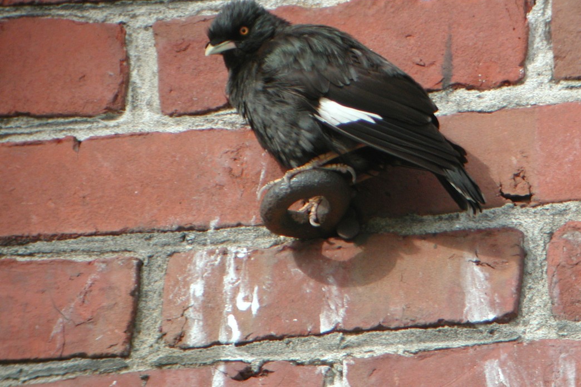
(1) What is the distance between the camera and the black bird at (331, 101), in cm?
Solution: about 69.9 centimeters
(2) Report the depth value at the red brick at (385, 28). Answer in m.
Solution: about 0.708 meters
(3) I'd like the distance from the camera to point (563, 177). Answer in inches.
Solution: about 25.8 inches
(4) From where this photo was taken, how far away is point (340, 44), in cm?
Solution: about 69.6 centimeters
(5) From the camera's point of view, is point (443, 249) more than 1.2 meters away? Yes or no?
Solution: no
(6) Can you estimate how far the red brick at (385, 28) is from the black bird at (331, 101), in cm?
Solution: about 5.3 centimeters
